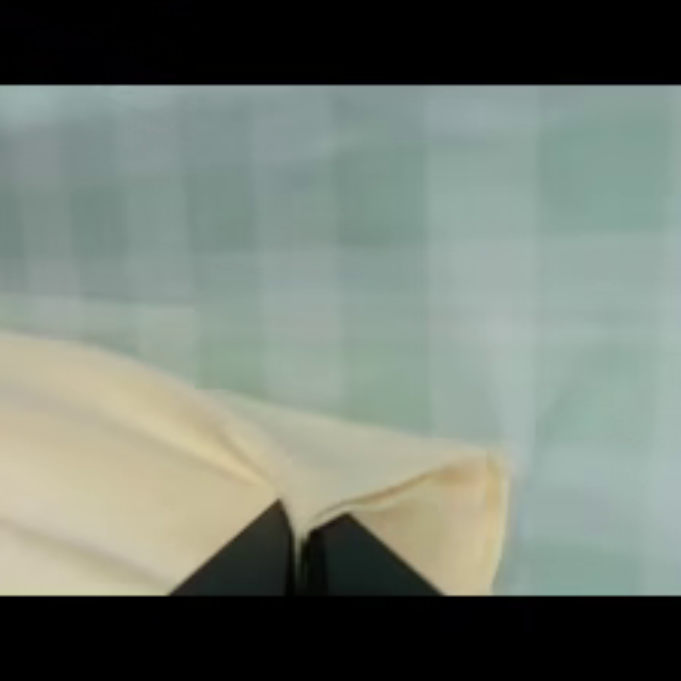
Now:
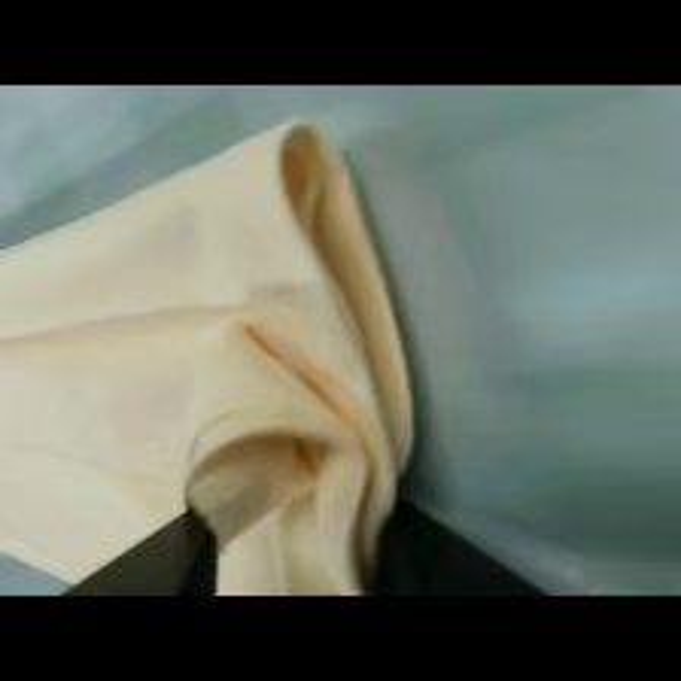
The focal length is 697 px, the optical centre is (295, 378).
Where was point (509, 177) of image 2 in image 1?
[558, 456]
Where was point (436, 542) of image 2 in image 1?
on the gripper
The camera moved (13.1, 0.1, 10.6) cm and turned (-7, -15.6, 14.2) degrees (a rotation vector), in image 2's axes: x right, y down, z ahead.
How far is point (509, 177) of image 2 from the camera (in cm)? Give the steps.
In image 1: (558, 456)
Lens distortion: small
Corrected for the turn = (558, 456) rotated by (7, 15.6, -14.2) degrees = (807, 273)
Disparity in x = 807 - 509 = 298 px
Pixels from centre = 807 - 295 = 512 px
Depth = (focal length * move right - pixels from centre * move ahead) / disparity = (697 * 13.1 - 512 * 10.6) / 298 = (9130.7 - 5427.2) / 298 = 3703.5 / 298 = 12.4 cm
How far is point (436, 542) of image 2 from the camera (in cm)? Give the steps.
In image 1: it moves with the camera, so can't triangulate
Depth by eye ≈ 15.7 cm
